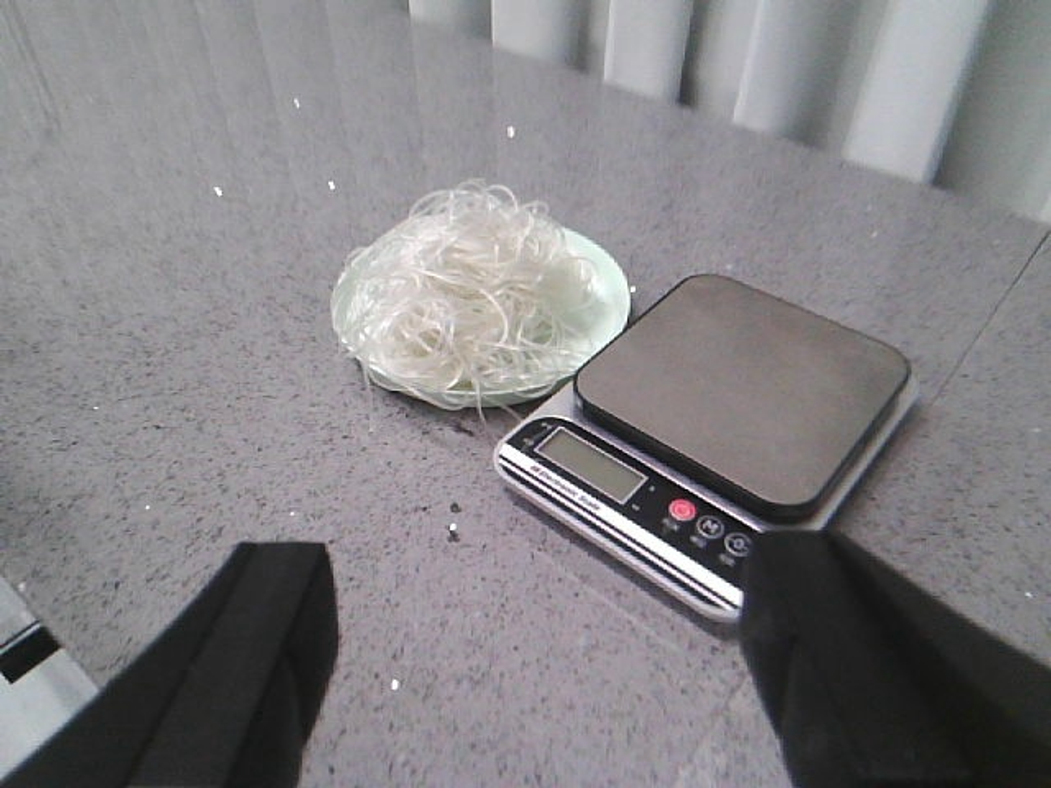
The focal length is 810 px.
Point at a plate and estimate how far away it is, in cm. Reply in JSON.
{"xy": [603, 319], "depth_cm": 49.9}
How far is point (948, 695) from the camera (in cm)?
7.6
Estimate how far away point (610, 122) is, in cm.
74.4
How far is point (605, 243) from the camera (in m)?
0.596
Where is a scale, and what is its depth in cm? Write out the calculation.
Location: (731, 417)
Edges: (605, 348), (833, 512)
Size in the image = √((833 − 605)² + (512 − 348)²) = 281 px
True size ≈ 14.1 cm
Depth = focal length × true size ÷ size in the image = 810 × 14.1 ÷ 281 = 40.6 cm
